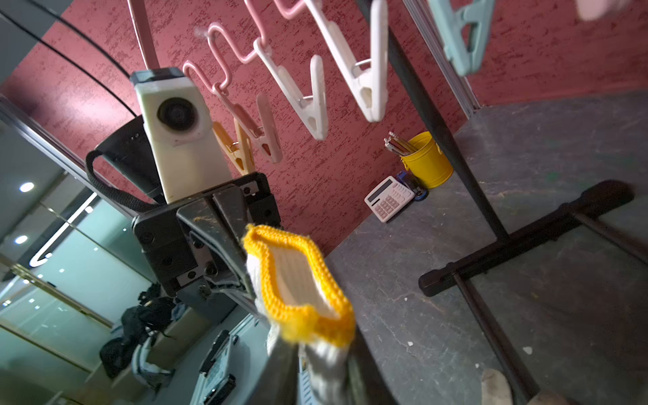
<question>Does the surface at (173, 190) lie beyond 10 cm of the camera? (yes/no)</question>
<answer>Yes.</answer>
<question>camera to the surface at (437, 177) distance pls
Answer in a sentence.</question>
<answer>From the viewpoint of this photo, the surface at (437, 177) is 61.4 cm away.</answer>
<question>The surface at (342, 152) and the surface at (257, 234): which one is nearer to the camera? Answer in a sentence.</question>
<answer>For the surface at (342, 152) versus the surface at (257, 234), closer to the camera is the surface at (257, 234).</answer>
